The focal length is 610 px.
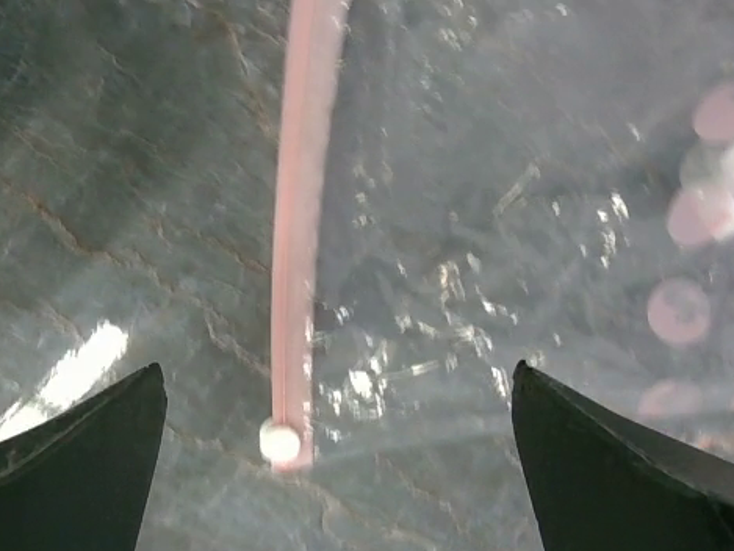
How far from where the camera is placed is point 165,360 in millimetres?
225

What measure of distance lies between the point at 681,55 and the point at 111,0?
21.9 cm

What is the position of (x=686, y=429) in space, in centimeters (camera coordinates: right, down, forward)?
(15.8, 7.7, 30.5)

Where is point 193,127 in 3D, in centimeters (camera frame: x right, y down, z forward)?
(-6.0, -5.1, 21.0)

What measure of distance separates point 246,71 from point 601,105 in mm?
142

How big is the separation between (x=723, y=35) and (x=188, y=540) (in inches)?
11.95

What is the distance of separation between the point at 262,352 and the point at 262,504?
0.219 ft

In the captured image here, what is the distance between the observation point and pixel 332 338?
24.1 cm

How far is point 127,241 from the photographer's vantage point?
212mm

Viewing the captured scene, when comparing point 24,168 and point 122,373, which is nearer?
point 24,168

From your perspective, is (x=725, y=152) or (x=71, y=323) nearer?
(x=71, y=323)

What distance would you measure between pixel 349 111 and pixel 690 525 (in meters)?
0.180

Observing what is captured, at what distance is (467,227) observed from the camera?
0.810 feet

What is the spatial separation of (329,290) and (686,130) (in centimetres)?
16.7

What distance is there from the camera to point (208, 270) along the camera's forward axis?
0.222 meters

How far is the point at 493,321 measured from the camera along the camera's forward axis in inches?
10.23

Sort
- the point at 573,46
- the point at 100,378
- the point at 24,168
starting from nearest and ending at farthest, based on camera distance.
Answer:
1. the point at 24,168
2. the point at 100,378
3. the point at 573,46

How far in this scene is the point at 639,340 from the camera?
28.4cm

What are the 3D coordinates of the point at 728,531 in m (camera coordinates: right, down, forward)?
(0.040, 0.028, 0.068)

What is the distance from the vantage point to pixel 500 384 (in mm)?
268

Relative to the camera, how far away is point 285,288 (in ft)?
0.728

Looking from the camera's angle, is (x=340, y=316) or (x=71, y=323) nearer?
(x=71, y=323)

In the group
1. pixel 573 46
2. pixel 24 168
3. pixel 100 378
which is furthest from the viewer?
pixel 573 46
